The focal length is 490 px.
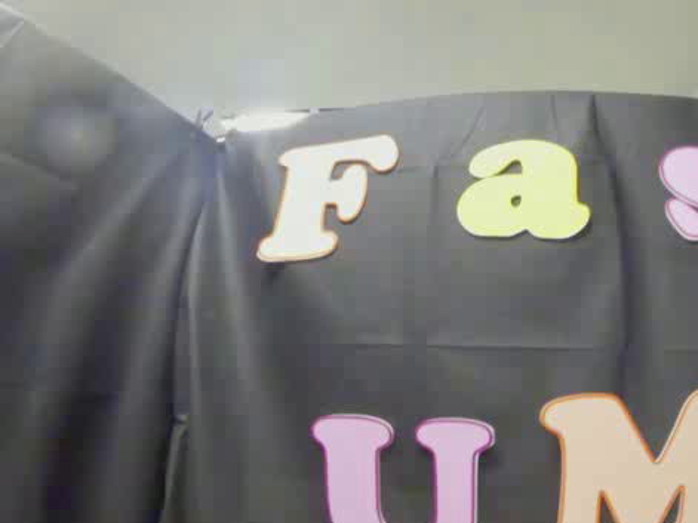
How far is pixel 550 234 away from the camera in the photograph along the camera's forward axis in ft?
2.882

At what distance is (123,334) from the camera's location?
3.205 ft

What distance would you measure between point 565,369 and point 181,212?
102.1cm

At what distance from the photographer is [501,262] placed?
0.886 metres

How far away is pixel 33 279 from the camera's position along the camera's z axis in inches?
31.98

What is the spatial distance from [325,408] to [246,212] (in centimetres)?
61.7

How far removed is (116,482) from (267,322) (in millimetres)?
509

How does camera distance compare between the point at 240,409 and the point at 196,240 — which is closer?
the point at 240,409

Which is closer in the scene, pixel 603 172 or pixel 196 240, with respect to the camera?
pixel 603 172

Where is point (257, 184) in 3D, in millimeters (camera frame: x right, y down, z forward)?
(-246, -242, 1277)

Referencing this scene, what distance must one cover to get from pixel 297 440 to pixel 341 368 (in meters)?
0.189

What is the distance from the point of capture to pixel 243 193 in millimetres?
1281

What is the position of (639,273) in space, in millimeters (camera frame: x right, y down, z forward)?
(517, 0, 771)

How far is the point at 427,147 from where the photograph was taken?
43.75 inches

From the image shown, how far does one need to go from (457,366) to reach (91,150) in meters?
0.993

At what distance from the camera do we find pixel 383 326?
3.040 feet

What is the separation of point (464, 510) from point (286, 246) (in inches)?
29.74

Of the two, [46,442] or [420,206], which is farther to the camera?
[420,206]

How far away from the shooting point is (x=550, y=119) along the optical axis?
3.346ft

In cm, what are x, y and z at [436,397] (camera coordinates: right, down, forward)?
(15.2, 27.4, 81.4)

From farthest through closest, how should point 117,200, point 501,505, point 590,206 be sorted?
point 117,200 → point 590,206 → point 501,505

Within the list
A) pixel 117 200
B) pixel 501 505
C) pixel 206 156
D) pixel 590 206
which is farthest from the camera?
pixel 206 156

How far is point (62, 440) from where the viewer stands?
0.746 meters
